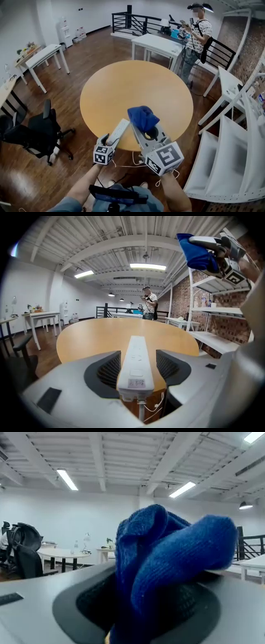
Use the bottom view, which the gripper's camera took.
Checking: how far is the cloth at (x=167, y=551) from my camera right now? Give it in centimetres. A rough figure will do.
Estimated at 8 cm.
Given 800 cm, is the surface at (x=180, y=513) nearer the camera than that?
Yes.
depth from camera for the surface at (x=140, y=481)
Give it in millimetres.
3628 mm.
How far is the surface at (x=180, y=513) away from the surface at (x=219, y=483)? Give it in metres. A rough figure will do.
Roughly 1.64 m.
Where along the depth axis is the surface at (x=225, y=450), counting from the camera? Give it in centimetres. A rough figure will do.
180 cm, roughly.
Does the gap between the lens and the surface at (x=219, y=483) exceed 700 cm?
No.
